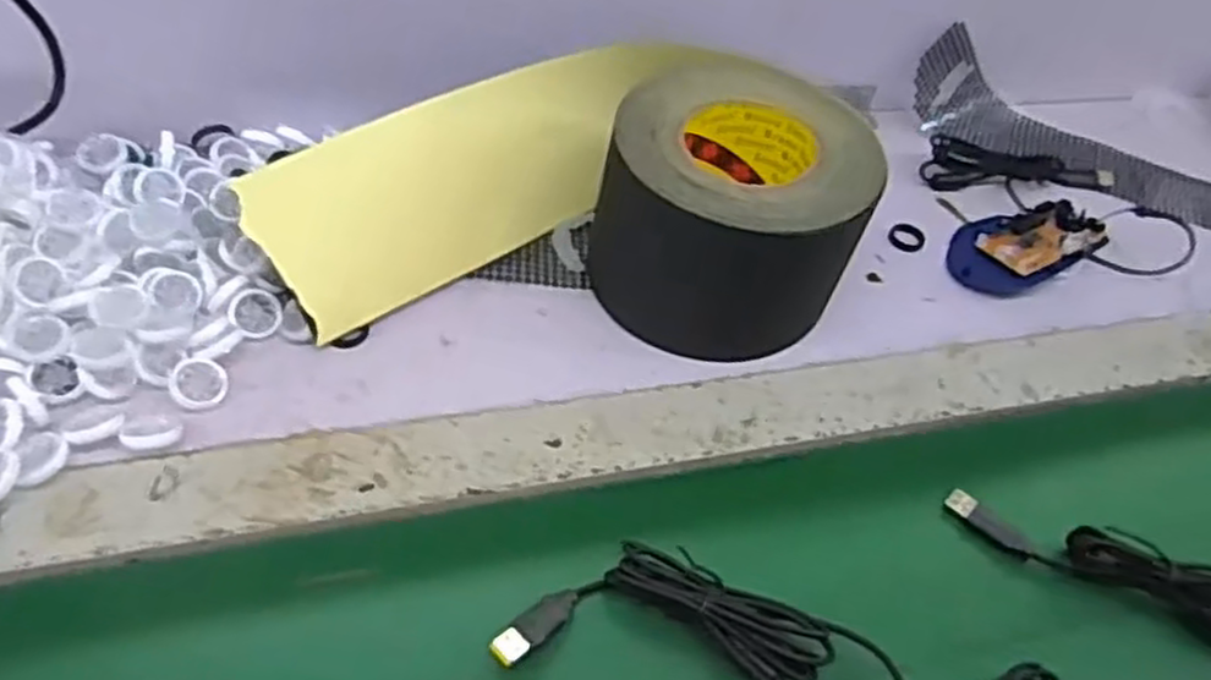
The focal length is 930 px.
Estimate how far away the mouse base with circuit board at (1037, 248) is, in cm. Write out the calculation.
Opposite edges: (947, 269), (1105, 228)
Real span ~ 11.0 cm
Apparent span = sqrt((1105 - 947)**2 + (269 - 228)**2) = 163 px
Depth = focal length * real span / apparent span = 930 * 11.0 / 163 = 62.8 cm
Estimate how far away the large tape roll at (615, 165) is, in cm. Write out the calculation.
Opposite edges: (232, 182), (875, 210)
Real span ~ 37.0 cm
Apparent span = sqrt((875 - 232)**2 + (210 - 182)**2) = 644 px
Depth = focal length * real span / apparent span = 930 * 37.0 / 644 = 53.4 cm
